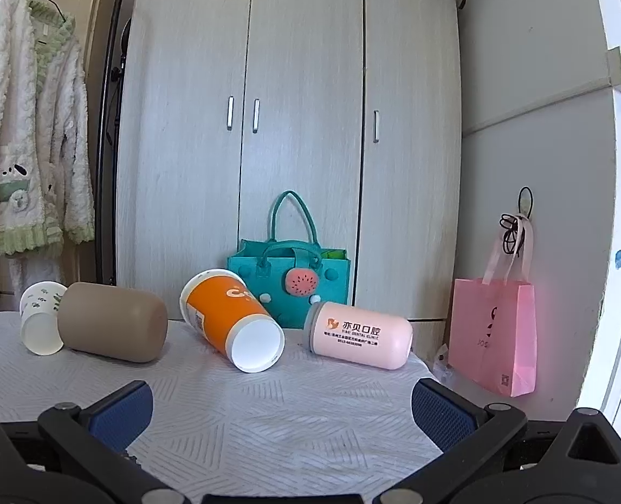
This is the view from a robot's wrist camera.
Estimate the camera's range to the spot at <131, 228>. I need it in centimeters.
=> Maybe 102.8 centimeters.
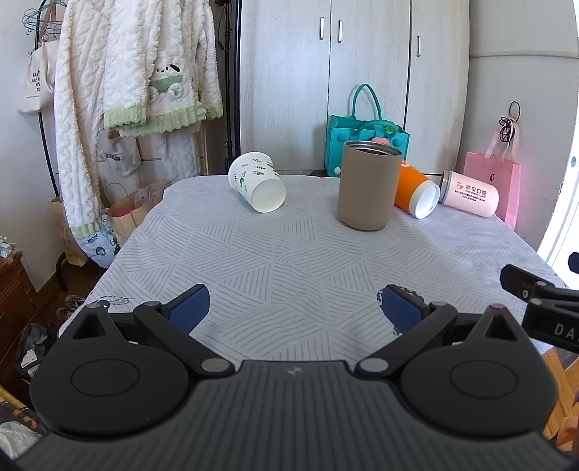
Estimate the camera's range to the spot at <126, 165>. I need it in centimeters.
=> Maybe 107.0 centimeters.
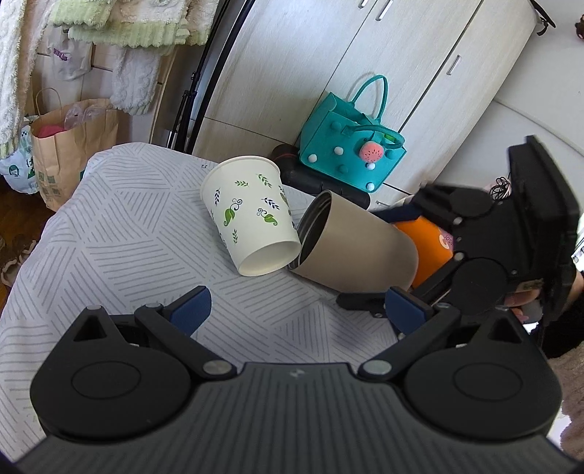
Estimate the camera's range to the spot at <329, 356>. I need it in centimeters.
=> Maybe 18.7 centimeters.
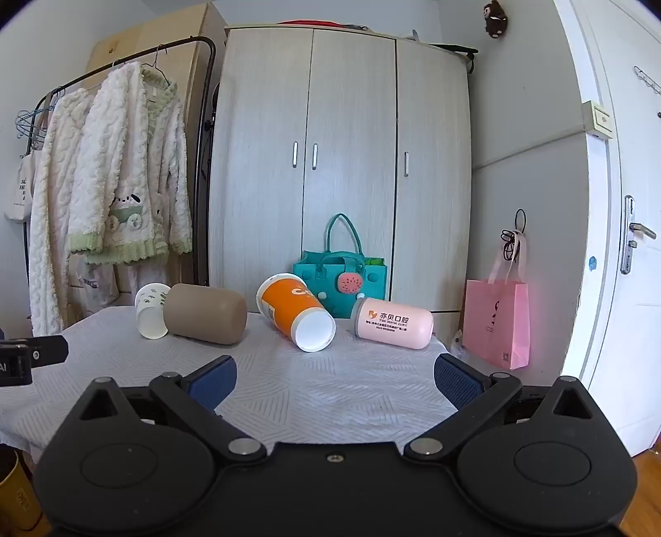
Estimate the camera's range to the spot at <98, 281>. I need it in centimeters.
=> Maybe 104.2 centimeters.
